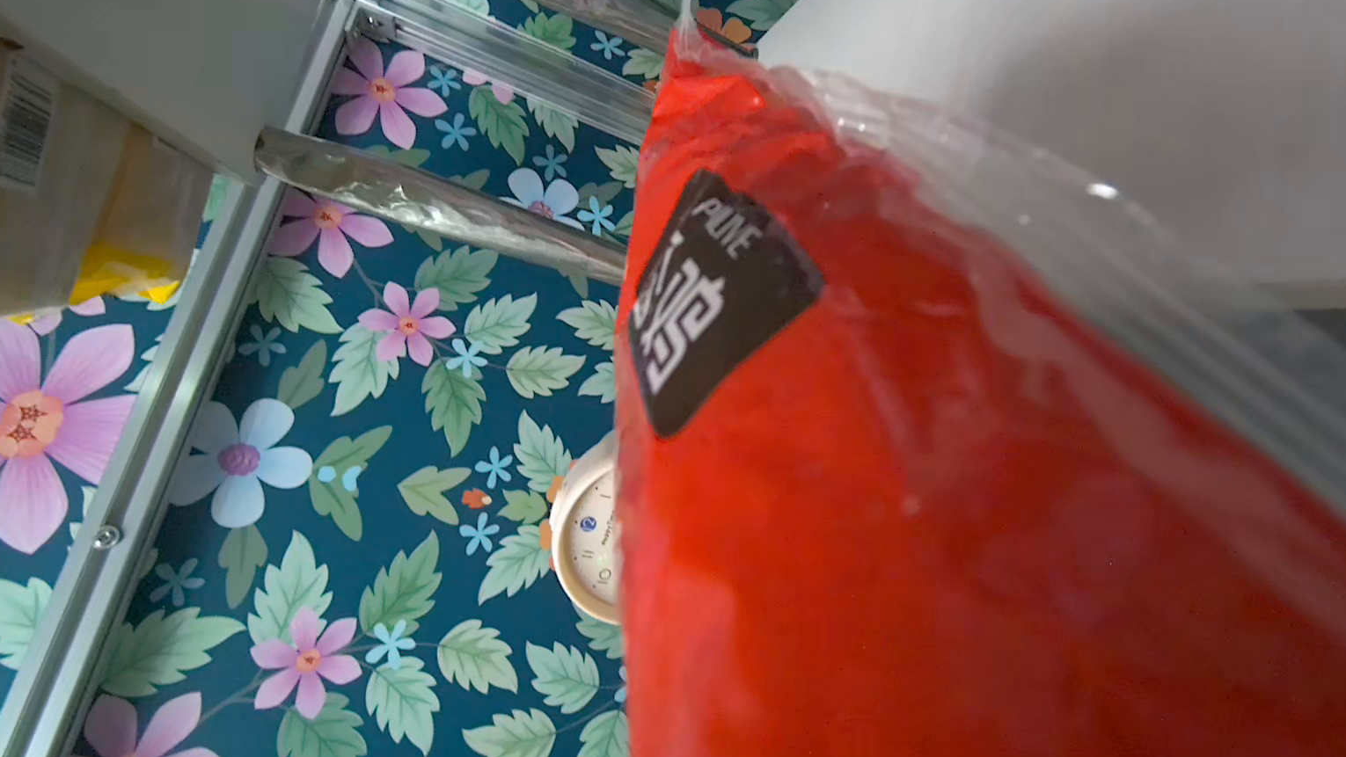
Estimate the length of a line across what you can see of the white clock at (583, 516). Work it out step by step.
Physical size: about 10.2 cm
Opposite edges: (581, 457), (588, 616)
Apparent size = sqrt((588 - 581)^2 + (616 - 457)^2) = 159 px
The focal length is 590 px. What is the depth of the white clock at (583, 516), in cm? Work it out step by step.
Distance = focal length * physical size / apparent size = 590 * 10.2 / 159 = 37.8 cm
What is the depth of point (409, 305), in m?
0.509
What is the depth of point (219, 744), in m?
0.404
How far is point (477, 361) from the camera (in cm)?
52.6
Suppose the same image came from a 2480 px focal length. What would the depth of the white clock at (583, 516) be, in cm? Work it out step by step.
Distance = focal length * physical size / apparent size = 2480 * 10.2 / 159 = 159.1 cm
